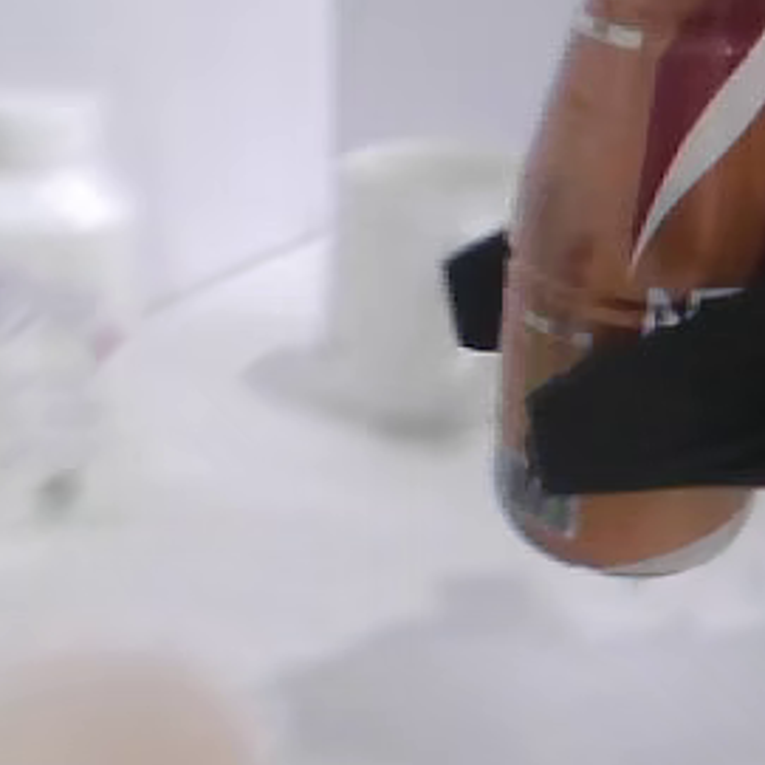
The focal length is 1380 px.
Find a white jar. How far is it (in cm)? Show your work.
Pixel: (35, 224)
Edge pixels: (35, 94), (35, 526)
Apparent span = 526 - 94 = 432 px
Physical span ≈ 12.6 cm
Distance from the camera = focal length × physical span / apparent span = 1380 × 12.6 / 432 = 40.2 cm
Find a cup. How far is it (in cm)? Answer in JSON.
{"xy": [390, 371], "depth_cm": 50.7}
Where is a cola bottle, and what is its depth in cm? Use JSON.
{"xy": [667, 187], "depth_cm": 22.8}
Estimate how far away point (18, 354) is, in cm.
40.1
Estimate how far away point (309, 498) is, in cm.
45.7
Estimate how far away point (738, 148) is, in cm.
22.6
